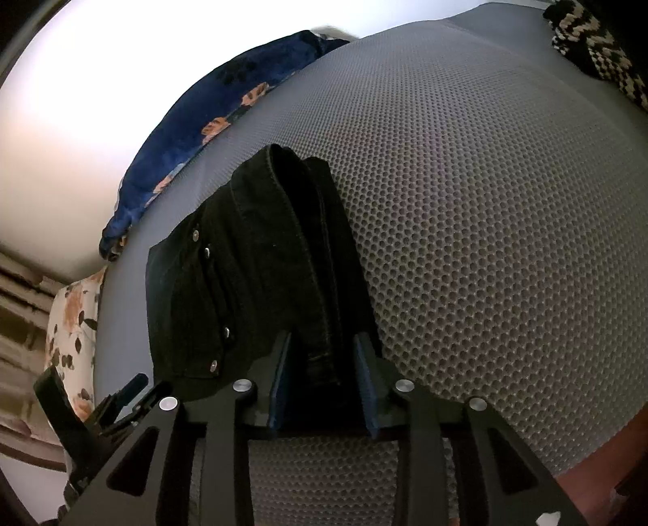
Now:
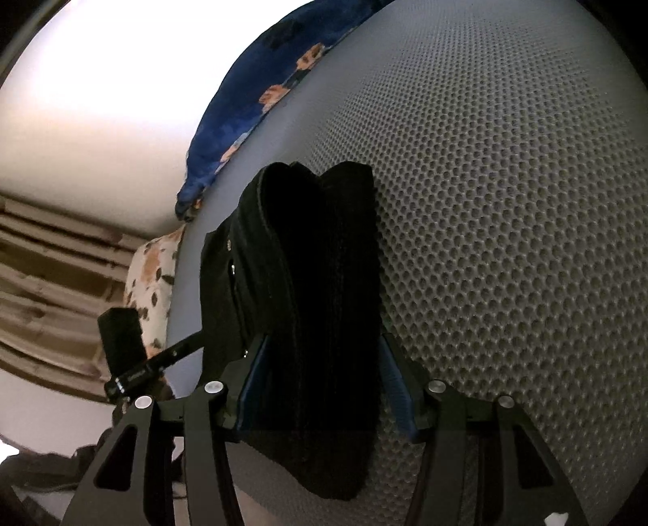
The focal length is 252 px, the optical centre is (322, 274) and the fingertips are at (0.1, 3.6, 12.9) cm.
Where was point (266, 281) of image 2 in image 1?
[273, 237]
